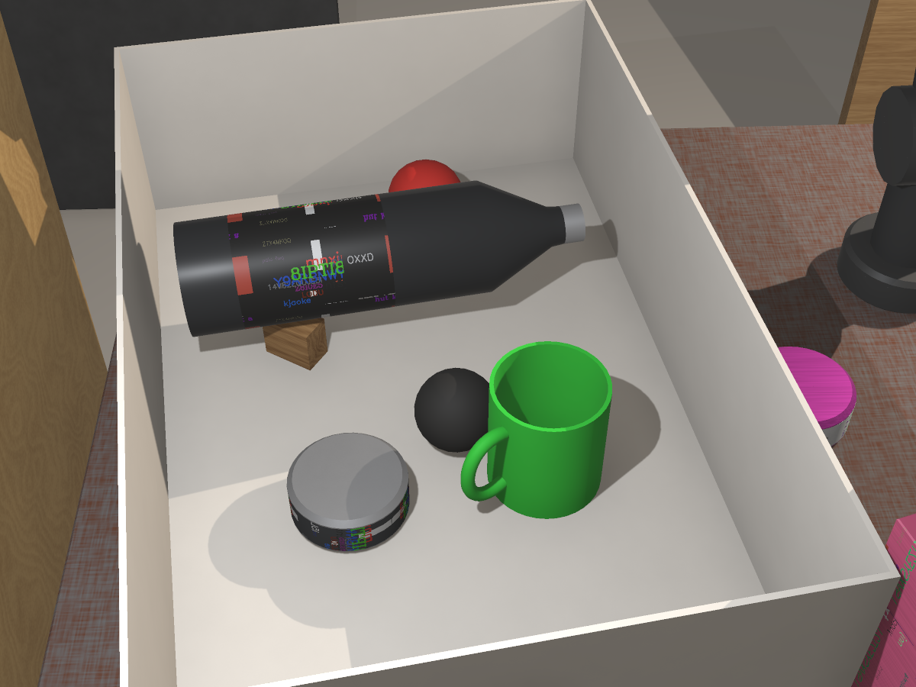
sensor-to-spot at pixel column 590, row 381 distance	0.866 metres.
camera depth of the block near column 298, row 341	0.956 metres.
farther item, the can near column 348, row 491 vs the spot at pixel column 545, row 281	The spot at pixel column 545, row 281.
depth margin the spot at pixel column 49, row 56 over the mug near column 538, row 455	1.316 metres.
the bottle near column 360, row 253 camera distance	0.905 metres.
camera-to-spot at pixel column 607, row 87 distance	1.022 metres.
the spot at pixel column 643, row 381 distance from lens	0.965 metres.
